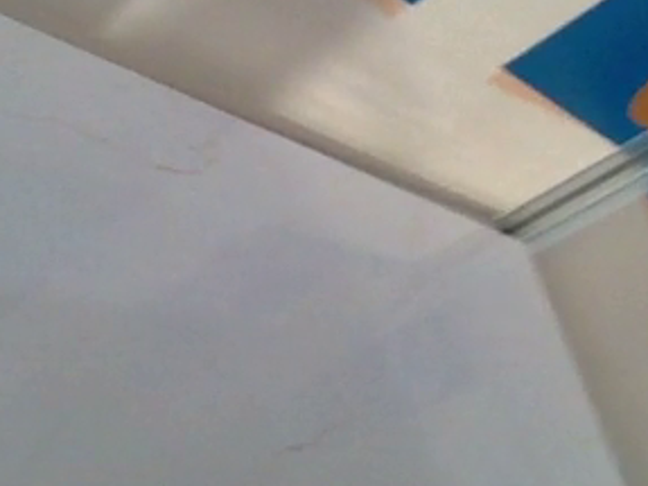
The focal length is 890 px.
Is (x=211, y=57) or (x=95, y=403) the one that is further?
(x=211, y=57)

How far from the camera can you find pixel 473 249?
31.53 inches

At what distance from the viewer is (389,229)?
690mm

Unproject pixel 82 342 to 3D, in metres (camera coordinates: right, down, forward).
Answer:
(-0.108, 0.044, 0.396)

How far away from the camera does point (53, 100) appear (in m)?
0.46

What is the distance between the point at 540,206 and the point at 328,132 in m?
0.33

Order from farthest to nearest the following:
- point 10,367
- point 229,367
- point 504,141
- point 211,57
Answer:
point 504,141 > point 211,57 > point 229,367 > point 10,367

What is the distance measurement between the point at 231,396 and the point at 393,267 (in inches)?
9.44

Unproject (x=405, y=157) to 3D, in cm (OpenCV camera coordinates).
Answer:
(6.9, -7.3, 75.6)

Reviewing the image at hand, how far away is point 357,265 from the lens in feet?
2.05

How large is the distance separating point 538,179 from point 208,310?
49.2 centimetres

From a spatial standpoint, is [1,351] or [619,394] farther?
[619,394]

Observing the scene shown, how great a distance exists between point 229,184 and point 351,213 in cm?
13.1

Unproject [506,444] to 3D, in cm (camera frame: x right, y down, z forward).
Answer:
(13.6, 14.9, 66.7)

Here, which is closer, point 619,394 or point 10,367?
point 10,367

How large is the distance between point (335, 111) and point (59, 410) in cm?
35.6

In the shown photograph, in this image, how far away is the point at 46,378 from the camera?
371mm

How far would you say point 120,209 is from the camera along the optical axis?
1.505ft

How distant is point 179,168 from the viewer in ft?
1.70

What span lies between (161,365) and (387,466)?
0.17 meters

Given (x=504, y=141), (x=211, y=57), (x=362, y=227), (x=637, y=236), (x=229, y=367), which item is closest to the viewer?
(x=229, y=367)

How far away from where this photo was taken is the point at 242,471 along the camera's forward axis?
0.44 metres

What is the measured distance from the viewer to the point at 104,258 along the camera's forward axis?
1.419 feet
